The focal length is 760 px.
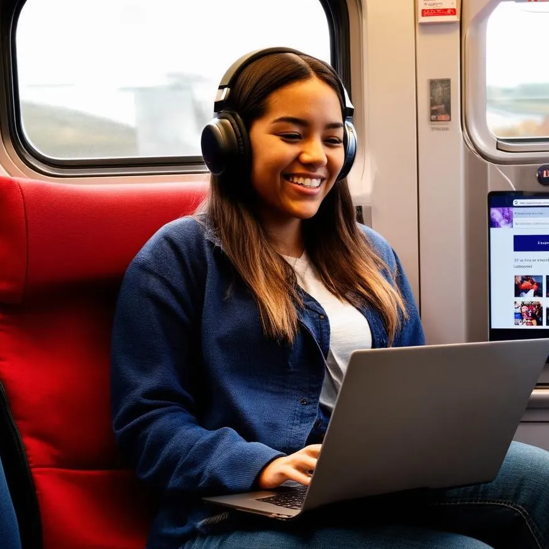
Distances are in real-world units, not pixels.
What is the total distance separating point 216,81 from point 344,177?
0.63 meters

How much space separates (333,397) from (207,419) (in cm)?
25

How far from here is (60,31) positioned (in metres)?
1.99

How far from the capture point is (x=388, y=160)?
197cm

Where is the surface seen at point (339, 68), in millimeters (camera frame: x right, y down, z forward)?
(168, -535, 1982)

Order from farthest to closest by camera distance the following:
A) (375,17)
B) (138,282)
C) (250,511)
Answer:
(375,17) > (138,282) > (250,511)

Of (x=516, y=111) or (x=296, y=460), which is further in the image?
(x=516, y=111)

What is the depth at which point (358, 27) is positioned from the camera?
195 centimetres

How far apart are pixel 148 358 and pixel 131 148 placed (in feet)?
2.81

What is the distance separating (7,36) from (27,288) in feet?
2.62

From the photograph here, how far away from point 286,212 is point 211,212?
0.48 feet

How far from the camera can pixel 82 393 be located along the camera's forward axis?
152 cm

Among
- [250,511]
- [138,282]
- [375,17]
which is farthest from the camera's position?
[375,17]

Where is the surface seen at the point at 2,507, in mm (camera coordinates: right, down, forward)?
(-432, 370, 1213)

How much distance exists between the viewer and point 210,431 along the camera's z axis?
4.19 ft

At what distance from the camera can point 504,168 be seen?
198 centimetres

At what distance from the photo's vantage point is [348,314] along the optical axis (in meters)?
1.49

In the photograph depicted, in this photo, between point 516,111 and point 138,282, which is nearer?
point 138,282

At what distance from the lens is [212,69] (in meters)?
2.04

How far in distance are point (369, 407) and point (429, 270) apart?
1032mm

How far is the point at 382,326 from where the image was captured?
1.52 meters

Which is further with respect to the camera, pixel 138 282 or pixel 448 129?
pixel 448 129

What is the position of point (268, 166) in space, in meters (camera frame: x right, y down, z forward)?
(-0.01, -0.20, 1.43)
